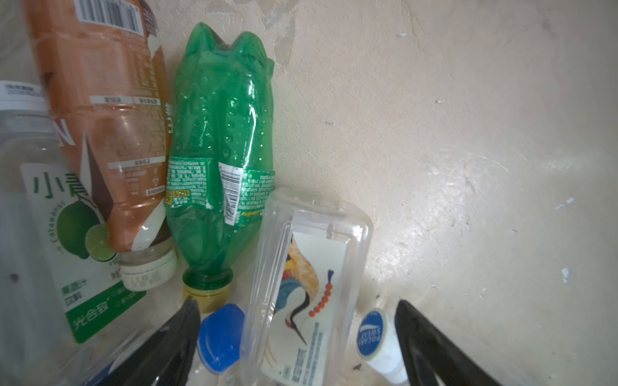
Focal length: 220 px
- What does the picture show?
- Several plastic bottles, including clear, green and brown ones, lie close together on a pale, scuffed surface, with dark gripper fingers at the bottom edge.
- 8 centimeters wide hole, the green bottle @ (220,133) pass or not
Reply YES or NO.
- YES
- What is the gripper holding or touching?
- Nothing clearly; its fingers are open near the bottles.
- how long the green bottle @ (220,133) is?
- 13.7 centimeters
